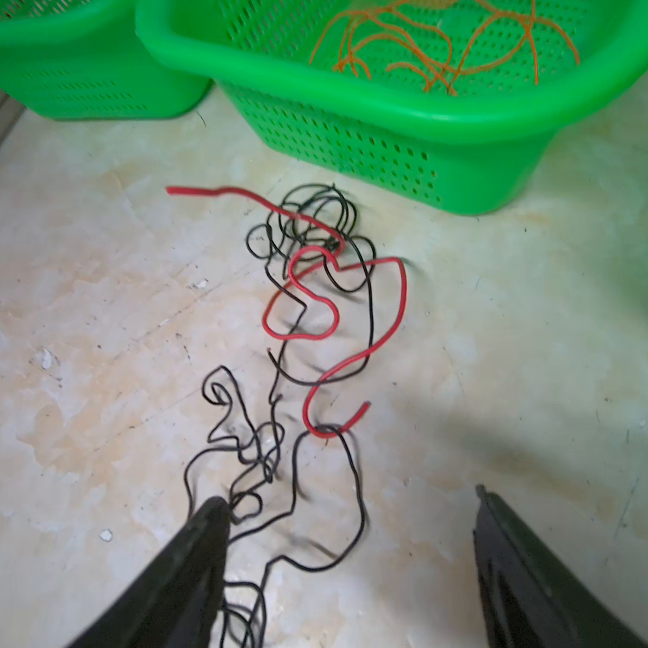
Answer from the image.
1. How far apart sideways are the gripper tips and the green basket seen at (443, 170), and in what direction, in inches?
right by 1.8 inches
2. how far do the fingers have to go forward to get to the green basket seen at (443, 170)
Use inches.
5.2 inches
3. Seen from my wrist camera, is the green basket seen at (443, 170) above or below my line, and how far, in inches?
up by 2.7 inches
